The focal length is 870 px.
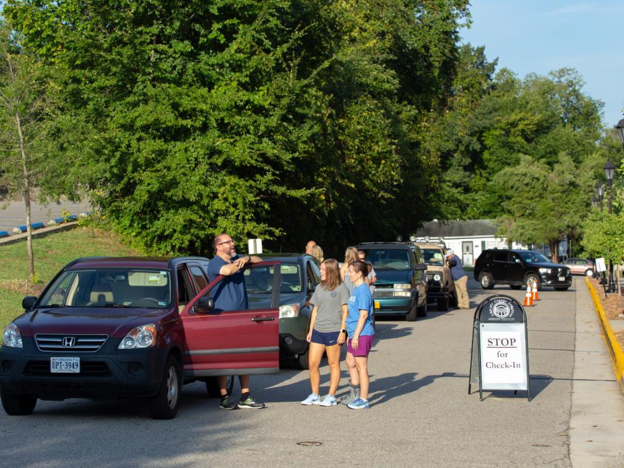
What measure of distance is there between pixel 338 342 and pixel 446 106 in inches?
2612

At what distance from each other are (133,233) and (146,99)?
3.99 metres

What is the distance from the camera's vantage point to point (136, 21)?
86.9ft

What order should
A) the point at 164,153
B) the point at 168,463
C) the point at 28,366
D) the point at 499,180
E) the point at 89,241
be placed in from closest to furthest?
the point at 168,463 < the point at 28,366 < the point at 164,153 < the point at 89,241 < the point at 499,180

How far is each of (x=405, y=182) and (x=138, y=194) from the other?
23.9 m

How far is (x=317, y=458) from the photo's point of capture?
24.6 ft

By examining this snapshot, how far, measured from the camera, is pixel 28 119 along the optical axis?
2284cm

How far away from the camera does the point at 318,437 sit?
8.44 meters

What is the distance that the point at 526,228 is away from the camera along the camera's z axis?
76833 millimetres

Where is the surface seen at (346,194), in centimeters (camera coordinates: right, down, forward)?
(141, -164, 3572)

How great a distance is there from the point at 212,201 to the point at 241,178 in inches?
58.1

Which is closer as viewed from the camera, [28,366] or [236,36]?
[28,366]

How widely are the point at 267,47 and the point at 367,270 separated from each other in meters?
17.1

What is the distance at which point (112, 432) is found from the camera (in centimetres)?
860

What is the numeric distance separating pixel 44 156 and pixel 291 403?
45.9ft

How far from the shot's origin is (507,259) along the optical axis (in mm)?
41477

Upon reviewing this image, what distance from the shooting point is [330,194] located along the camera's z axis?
102 ft

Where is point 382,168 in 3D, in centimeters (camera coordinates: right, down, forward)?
(301, -282, 3731)

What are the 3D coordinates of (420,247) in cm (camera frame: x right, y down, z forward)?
(360, 44, 2910)

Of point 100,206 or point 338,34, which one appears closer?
point 100,206

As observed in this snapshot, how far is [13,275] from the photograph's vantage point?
2208 centimetres

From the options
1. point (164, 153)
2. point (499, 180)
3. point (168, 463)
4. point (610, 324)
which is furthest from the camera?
point (499, 180)
